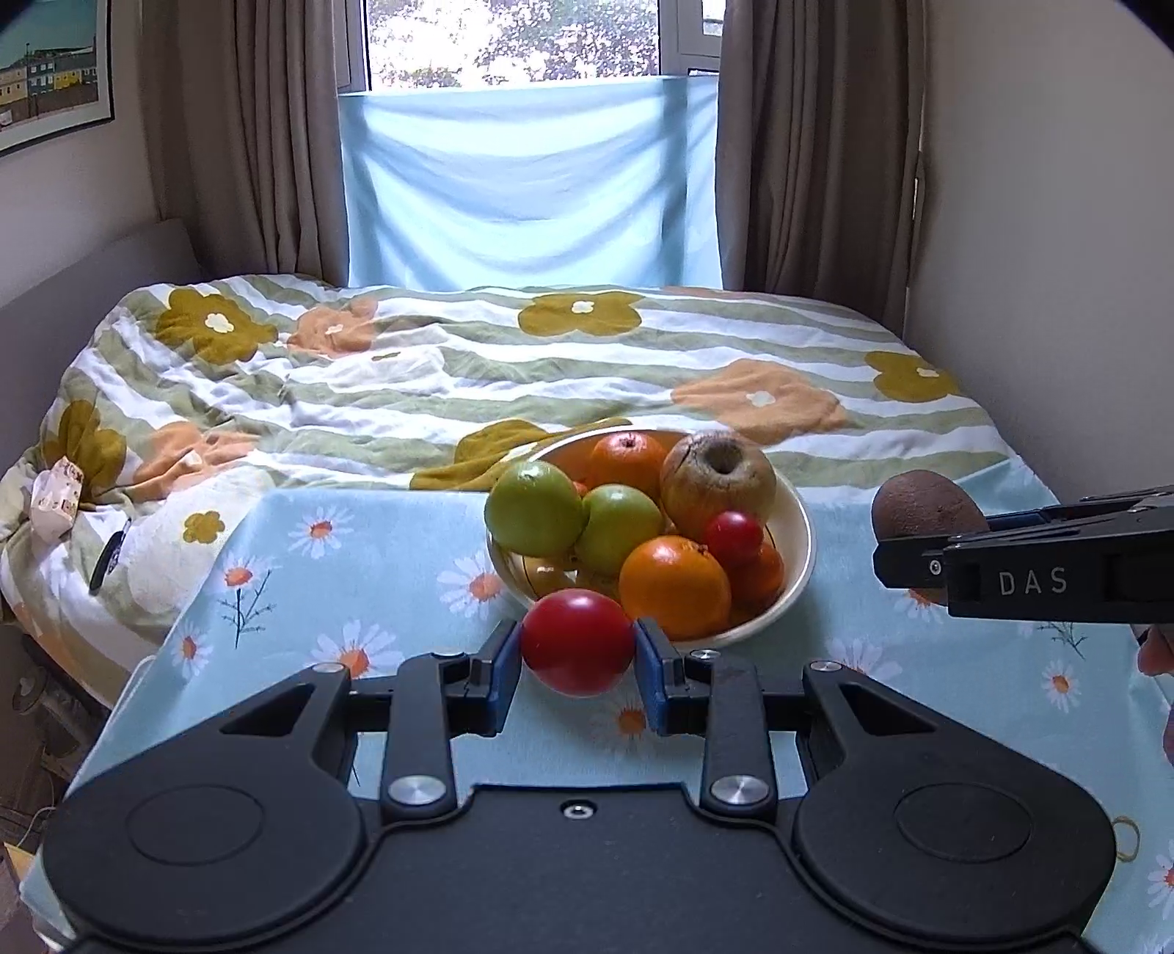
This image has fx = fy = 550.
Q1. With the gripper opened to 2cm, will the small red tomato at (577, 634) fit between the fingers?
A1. Nope

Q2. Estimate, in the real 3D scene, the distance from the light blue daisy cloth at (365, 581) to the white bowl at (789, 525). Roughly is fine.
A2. ~28cm

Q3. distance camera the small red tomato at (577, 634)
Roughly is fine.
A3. ~14cm

